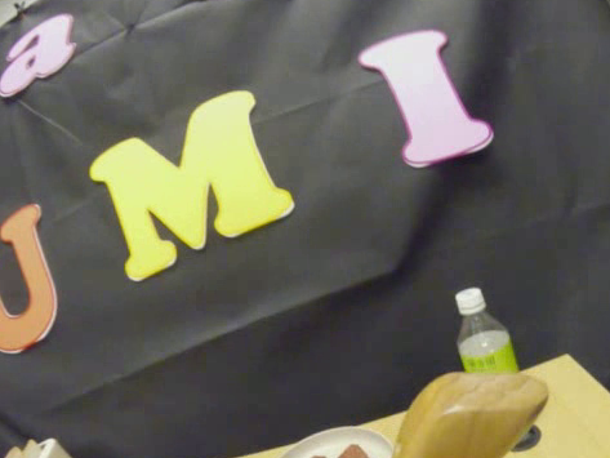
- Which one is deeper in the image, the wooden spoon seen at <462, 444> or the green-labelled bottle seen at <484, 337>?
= green-labelled bottle
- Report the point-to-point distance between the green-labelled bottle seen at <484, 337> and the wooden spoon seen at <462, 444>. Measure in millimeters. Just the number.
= 368
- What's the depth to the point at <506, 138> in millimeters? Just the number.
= 674
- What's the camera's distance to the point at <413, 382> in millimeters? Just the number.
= 699
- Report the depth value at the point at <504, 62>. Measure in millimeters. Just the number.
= 673
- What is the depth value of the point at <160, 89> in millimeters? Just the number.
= 749
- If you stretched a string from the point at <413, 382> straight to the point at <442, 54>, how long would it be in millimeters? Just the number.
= 708
